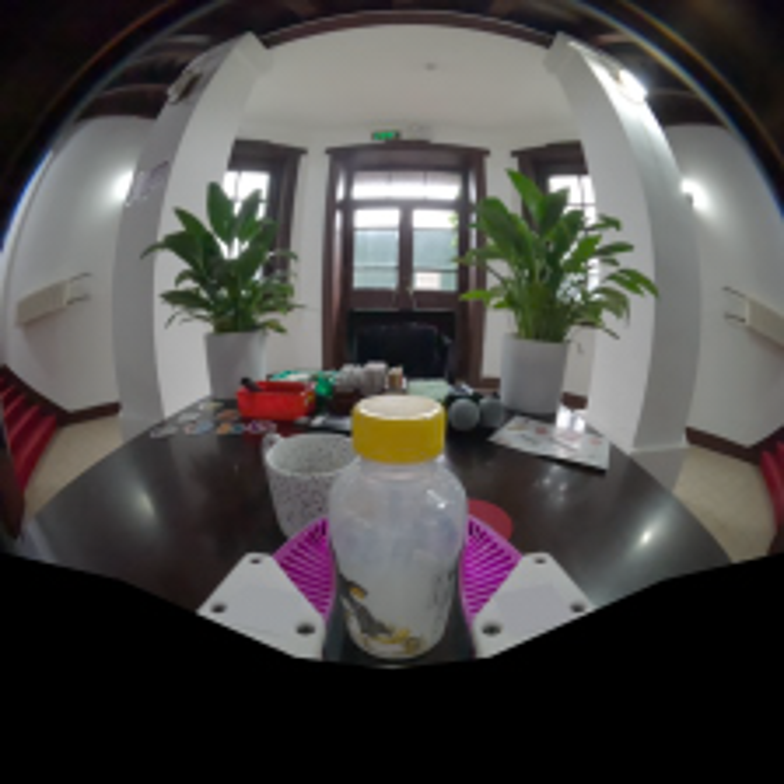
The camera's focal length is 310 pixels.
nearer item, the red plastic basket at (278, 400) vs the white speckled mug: the white speckled mug
